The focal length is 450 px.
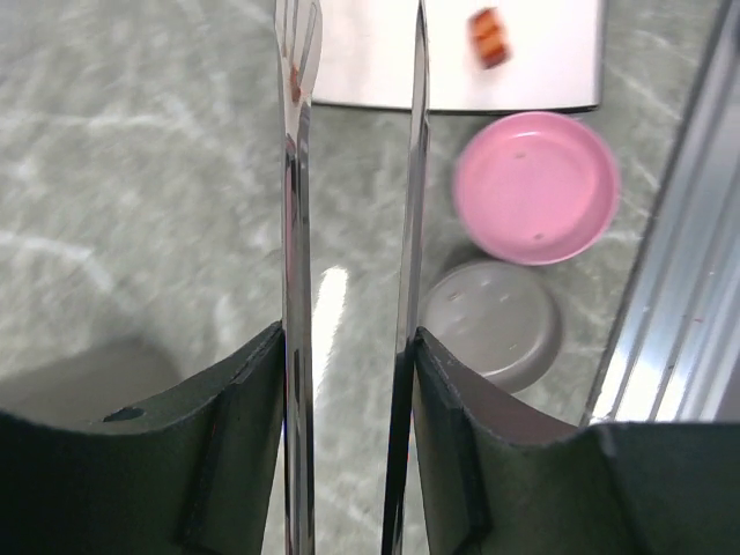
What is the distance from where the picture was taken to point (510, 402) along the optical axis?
3.37 inches

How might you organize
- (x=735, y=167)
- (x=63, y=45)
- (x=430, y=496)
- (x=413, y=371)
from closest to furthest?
(x=430, y=496), (x=413, y=371), (x=735, y=167), (x=63, y=45)

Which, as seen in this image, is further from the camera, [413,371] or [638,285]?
[638,285]

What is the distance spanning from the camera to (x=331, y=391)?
0.38m

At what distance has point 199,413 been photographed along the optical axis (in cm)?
7.6

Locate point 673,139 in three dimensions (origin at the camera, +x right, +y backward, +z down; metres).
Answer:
(0.231, -0.339, -0.107)

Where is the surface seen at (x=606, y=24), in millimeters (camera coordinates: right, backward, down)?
(179, -337, -193)

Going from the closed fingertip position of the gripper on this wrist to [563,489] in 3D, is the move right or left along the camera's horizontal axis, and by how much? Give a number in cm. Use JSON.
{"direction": "right", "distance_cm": 2.3}

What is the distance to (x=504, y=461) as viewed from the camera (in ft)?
0.15

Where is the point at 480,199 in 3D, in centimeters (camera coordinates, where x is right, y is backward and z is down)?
(8.5, -34.2, -6.1)

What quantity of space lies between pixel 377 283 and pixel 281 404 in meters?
0.24

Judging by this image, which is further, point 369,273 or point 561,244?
point 369,273

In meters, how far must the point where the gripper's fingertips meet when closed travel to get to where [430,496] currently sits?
0.06

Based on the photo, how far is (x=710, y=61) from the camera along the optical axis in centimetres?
33.3

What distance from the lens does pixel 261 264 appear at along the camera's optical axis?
14.75 inches

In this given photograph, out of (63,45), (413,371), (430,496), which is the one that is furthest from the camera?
(63,45)

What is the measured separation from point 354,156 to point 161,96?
16.9 cm

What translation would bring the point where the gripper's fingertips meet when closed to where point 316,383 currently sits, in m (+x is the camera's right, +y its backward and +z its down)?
(-0.038, -0.229, 0.068)

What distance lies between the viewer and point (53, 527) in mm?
44

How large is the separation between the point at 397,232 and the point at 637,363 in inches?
8.49

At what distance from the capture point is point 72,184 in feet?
1.26

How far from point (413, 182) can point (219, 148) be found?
6.37 inches

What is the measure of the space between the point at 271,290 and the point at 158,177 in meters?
0.13

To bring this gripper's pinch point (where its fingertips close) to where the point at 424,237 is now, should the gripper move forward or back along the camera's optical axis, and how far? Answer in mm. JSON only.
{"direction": "forward", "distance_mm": 212}

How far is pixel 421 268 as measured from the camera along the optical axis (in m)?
0.36

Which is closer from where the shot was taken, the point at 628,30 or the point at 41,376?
the point at 41,376

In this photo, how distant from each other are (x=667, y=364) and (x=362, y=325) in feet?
0.80
